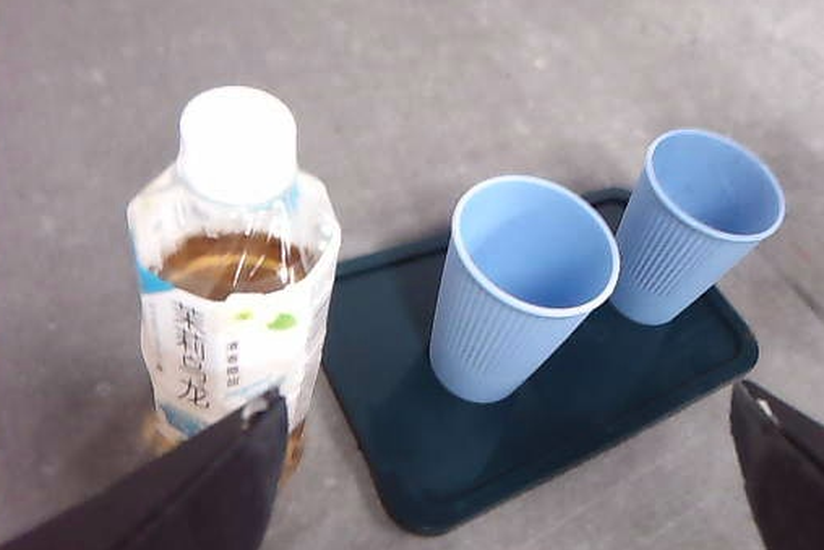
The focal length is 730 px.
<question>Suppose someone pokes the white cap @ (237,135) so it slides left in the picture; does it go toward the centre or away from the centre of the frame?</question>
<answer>away from the centre</answer>
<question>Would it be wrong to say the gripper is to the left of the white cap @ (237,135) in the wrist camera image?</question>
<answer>yes</answer>
